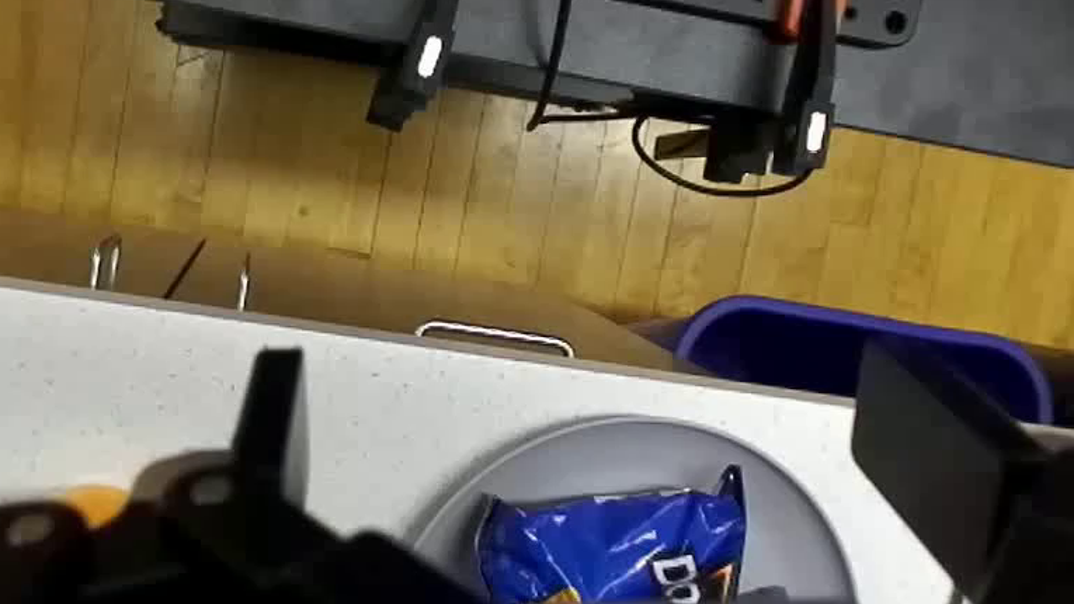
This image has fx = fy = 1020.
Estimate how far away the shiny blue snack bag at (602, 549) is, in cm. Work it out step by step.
Real size ≈ 13.5 cm
Edges: (480, 566), (744, 531)
Size in pixels = √((744 − 480)² + (566 − 531)²) = 266 px
Depth = focal length × real size / size in pixels = 1020 × 13.5 / 266 = 51.8 cm
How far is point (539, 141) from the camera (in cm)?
141.2
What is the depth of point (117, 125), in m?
1.340
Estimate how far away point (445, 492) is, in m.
0.538
